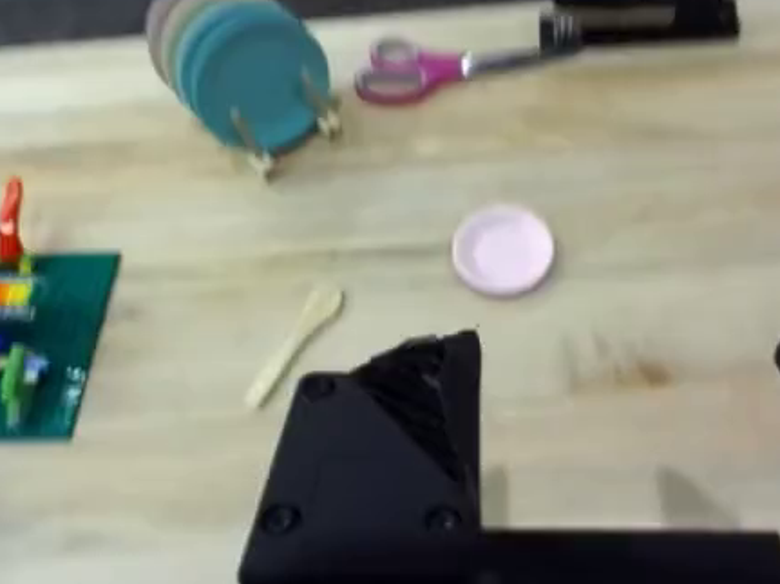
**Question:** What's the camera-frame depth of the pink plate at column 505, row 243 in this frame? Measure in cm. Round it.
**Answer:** The camera is 52 centimeters from the pink plate at column 505, row 243.

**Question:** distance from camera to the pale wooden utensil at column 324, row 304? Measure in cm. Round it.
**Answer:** About 51 centimeters.

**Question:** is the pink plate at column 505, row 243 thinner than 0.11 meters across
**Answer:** yes

